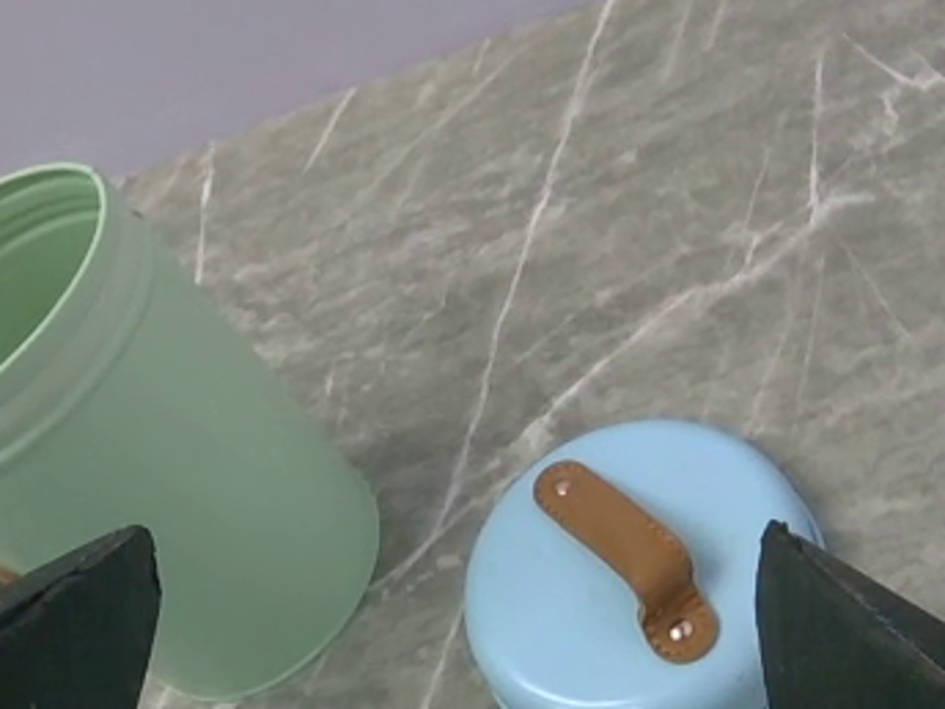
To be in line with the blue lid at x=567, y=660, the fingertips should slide 27 mm right.
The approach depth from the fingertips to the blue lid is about 62 mm.
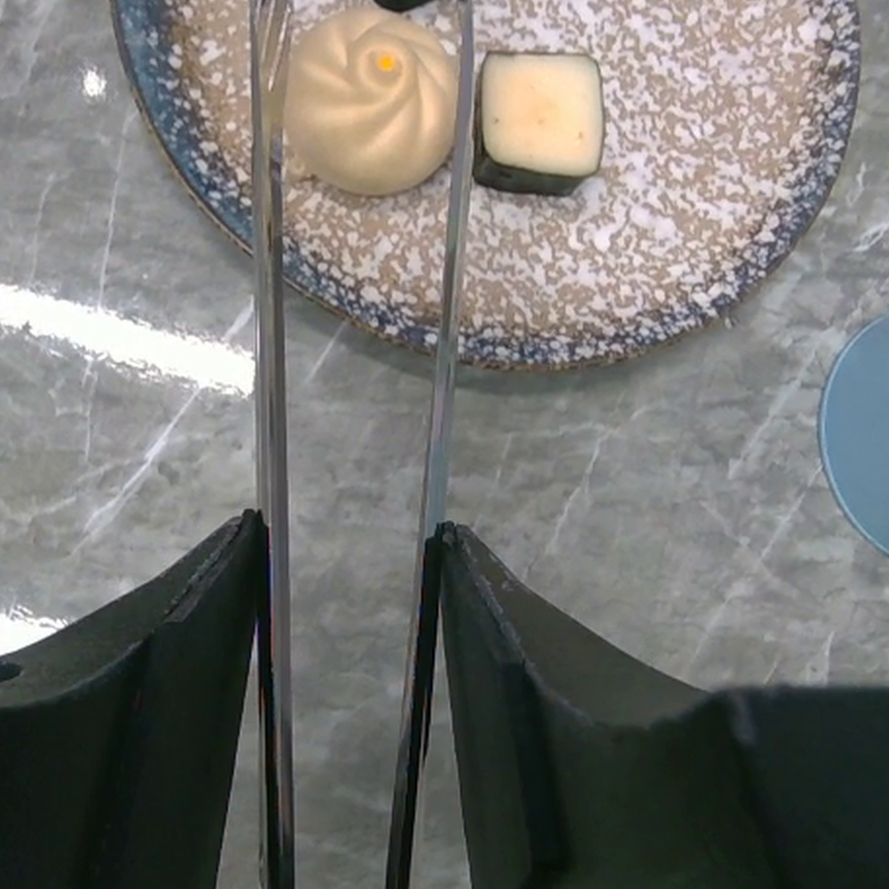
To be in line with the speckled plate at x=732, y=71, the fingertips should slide 139 mm right.
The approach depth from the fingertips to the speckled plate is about 219 mm.
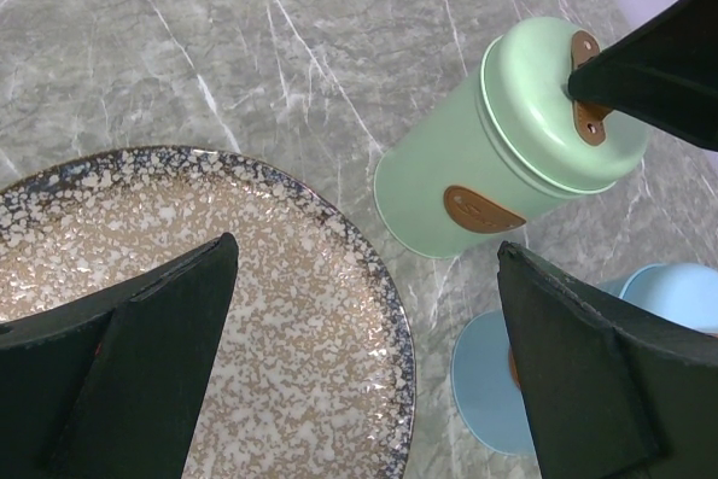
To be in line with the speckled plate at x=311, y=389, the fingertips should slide 39 mm left.
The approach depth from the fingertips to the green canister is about 101 mm.
